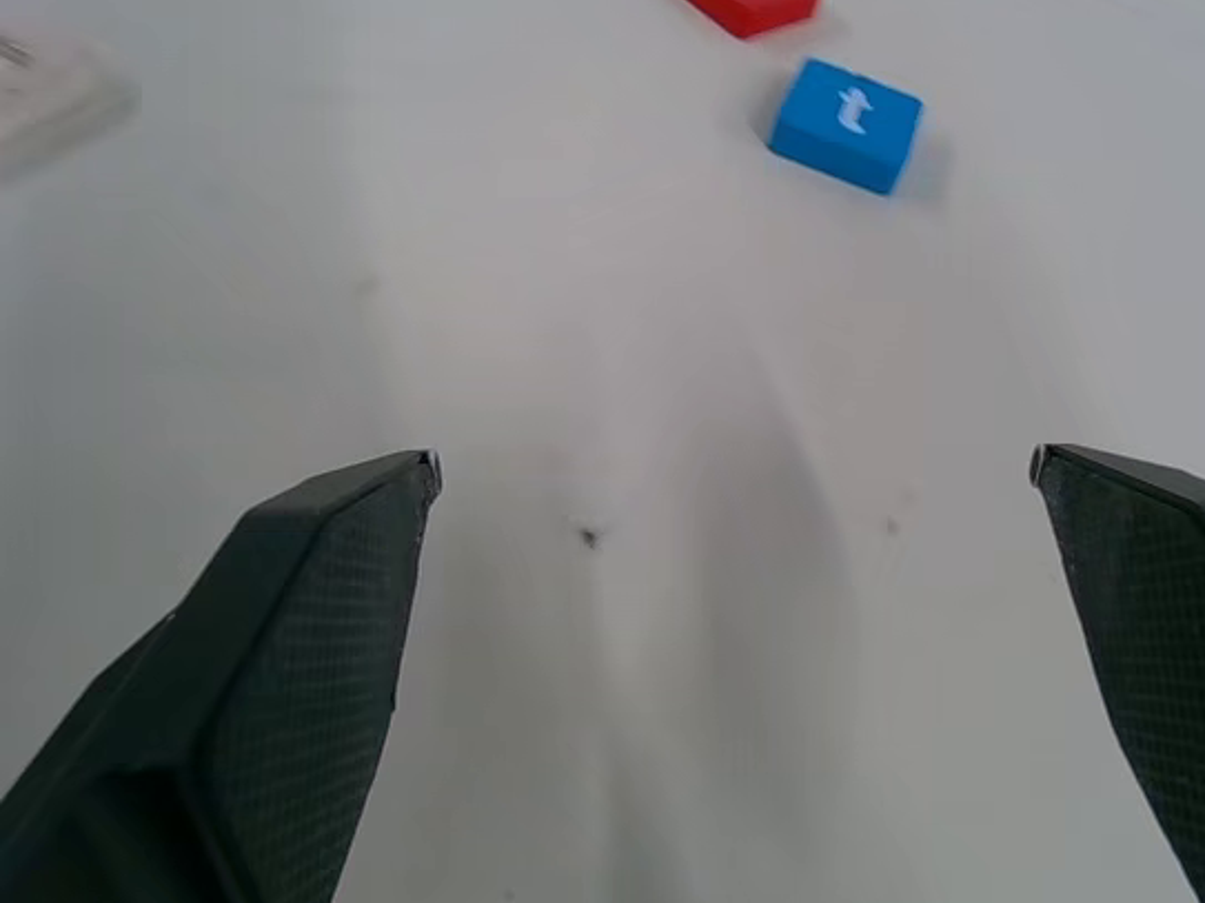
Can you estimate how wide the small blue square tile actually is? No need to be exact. 0.03m
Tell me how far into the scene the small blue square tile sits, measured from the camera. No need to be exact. 0.22m
